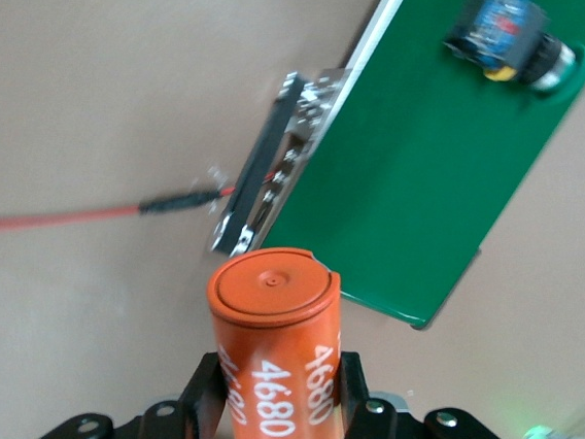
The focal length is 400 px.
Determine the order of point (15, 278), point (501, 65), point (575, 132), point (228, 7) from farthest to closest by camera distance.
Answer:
point (575, 132) > point (15, 278) > point (228, 7) > point (501, 65)

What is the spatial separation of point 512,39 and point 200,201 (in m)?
0.229

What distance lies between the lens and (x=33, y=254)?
0.292 metres

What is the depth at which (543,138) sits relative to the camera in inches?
10.53

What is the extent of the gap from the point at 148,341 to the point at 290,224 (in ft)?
0.576

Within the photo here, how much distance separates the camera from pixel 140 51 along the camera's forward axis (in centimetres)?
26.3

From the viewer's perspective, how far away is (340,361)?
149 millimetres

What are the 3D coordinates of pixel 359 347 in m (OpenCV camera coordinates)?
(0.066, 0.126, 0.387)

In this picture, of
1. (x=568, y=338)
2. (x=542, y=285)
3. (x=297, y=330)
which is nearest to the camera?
(x=297, y=330)

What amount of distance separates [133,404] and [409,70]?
347 millimetres

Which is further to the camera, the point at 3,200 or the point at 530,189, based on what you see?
the point at 530,189

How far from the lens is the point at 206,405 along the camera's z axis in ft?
0.433

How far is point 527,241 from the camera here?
389 mm

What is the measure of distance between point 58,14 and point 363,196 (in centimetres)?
21.8

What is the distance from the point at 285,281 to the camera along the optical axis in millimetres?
131

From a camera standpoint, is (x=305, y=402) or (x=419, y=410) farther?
(x=419, y=410)

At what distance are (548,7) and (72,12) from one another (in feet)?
0.959

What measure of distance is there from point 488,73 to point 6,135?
0.309m

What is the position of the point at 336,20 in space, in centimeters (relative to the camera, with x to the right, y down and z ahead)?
(3.1, -14.2, 28.3)

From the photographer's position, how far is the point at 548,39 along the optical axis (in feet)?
0.769

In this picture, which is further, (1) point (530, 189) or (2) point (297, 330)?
(1) point (530, 189)

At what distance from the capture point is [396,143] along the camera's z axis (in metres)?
0.249

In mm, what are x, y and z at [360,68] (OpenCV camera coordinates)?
(40, -87, 229)
